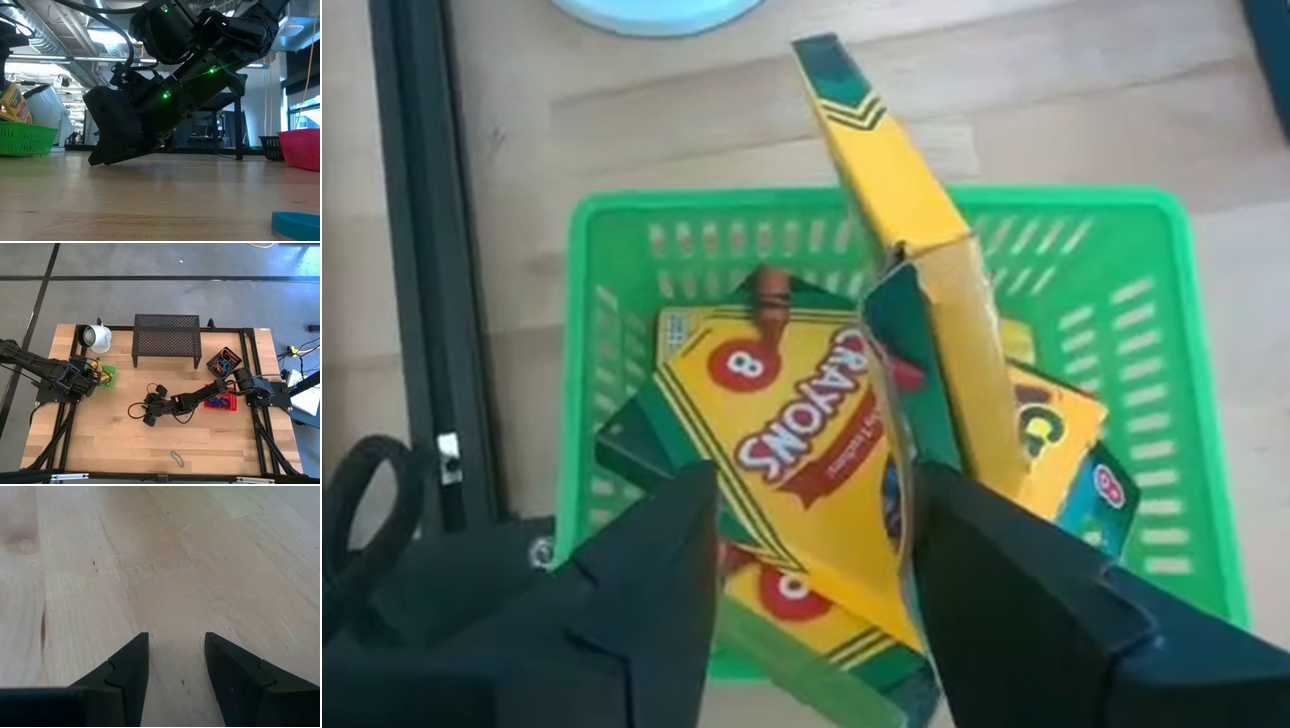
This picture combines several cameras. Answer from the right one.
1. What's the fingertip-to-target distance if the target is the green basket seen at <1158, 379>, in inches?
5.3 in
